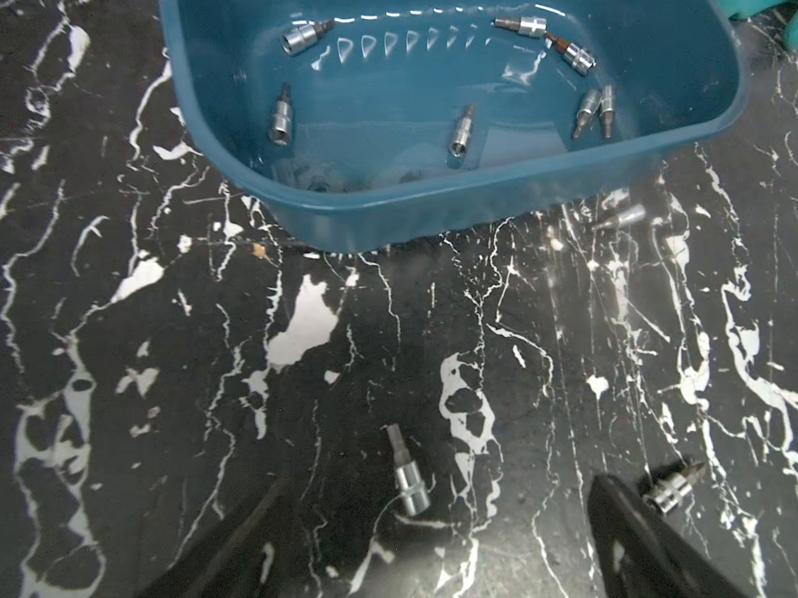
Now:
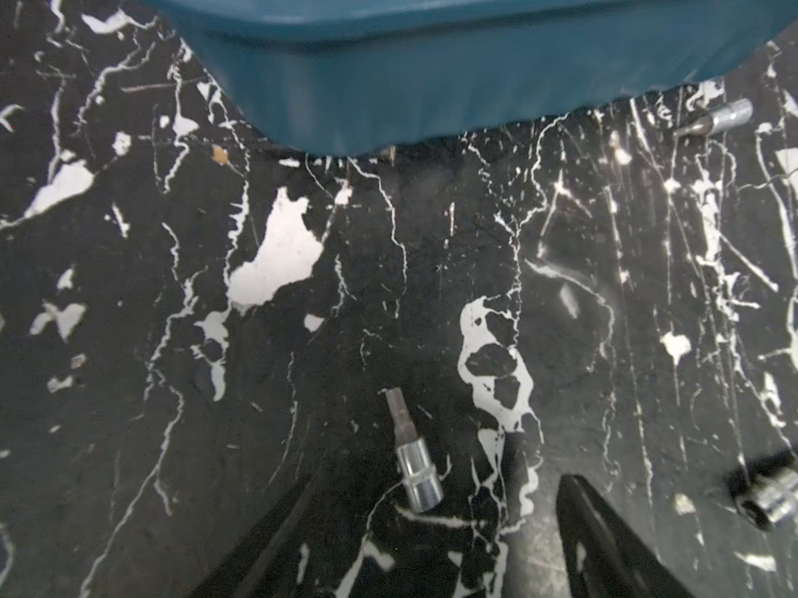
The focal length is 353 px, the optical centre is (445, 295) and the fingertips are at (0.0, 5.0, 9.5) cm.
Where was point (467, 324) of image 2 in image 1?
[445, 374]
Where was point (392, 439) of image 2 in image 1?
[391, 463]
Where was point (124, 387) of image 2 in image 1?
[188, 431]
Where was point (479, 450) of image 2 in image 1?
[455, 469]
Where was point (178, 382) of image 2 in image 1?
[230, 425]
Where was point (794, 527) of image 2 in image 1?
[685, 517]
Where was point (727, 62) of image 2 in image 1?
[624, 182]
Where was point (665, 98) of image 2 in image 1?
[586, 201]
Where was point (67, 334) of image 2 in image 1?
[144, 392]
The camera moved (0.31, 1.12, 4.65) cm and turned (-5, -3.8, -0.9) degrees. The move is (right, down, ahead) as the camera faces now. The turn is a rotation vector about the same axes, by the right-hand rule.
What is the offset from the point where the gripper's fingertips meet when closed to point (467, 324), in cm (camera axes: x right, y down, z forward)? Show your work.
Match in image 1: (445, 374)
Lens distortion: small, but non-square pixels can throw off triangulation
Depth ~ 12.4 cm
Right of the camera = (x - centre x) * depth / focal length = (467 - 445) * 12.4 / 353 = 0.8 cm
Down from the camera = (y - centre y) * depth / focal length = (324 - 295) * 12.4 / 353 = 1.0 cm
Offset = (right, down, depth) - fingertips = (0.8, 1.0, 12.4) - (0.0, 5.0, 9.5) = (0.8, -4.0, 2.9) cm
Between the fingers? no
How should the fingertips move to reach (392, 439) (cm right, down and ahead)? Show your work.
Match in image 1: (391, 463)
Lens distortion: small
With the camera's turn undone = (391, 463) rotated by (5, 3.8, 0.9) degrees = (414, 425)
Disparity in x = 414 - 392 = 22 px
Pixels from centre = 414 - 445 = -31 px
Depth = (focal length * move right - pixels from centre * move ahead) / disparity = (353 * 0.31 - (-31) * 4.65) / 22 = (109.43 - (-144.15)) / 22 = 253.58 / 22 = 11.5 cm
Right of the camera ~ -1.7 cm
Down from the camera ~ 4.4 cm
Offset = (right, down, depth) - fingertips = (-1.7, 4.4, 11.5) - (0.0, 5.0, 9.5) = (-1.7, -0.6, 2.0) cm
Between the fingers? no
